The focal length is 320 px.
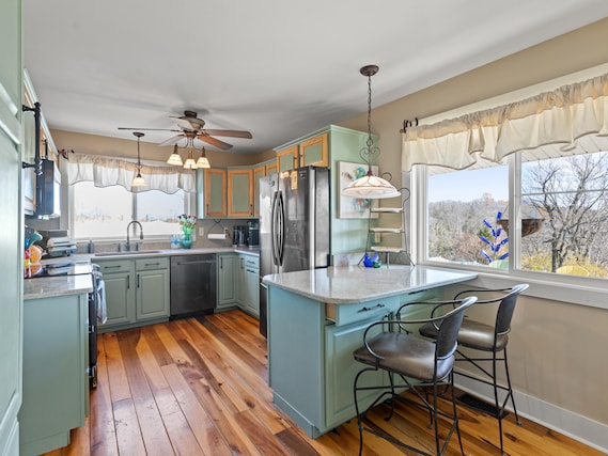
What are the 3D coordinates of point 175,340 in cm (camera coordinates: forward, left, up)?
(341, 142, -124)

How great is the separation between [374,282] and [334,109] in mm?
1954

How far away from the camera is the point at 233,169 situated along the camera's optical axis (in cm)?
479

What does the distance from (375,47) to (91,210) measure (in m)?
3.99

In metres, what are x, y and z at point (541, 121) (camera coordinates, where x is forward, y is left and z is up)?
(2.10, -1.52, 0.69)

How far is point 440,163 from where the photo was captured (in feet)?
8.68

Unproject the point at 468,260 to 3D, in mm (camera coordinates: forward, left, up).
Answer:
(2667, -1350, -265)

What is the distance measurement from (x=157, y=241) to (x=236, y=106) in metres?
2.51

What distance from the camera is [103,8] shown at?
66.7 inches

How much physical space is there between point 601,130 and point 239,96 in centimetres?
260

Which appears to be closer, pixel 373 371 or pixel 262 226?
pixel 373 371

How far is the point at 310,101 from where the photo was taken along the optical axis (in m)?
3.09

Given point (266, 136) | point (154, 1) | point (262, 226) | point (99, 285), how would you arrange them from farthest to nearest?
point (266, 136) → point (262, 226) → point (99, 285) → point (154, 1)

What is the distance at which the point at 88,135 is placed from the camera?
3980 millimetres

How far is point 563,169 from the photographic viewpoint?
85.3 inches

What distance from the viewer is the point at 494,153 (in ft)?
7.66

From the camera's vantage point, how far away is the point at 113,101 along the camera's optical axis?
116 inches

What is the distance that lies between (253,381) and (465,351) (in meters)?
1.71

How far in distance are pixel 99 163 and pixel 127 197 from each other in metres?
0.57

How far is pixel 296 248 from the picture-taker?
3035 millimetres

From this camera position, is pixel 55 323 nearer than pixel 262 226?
Yes

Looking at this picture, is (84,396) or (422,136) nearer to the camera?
(84,396)

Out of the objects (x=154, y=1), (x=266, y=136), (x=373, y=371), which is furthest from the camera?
(x=266, y=136)
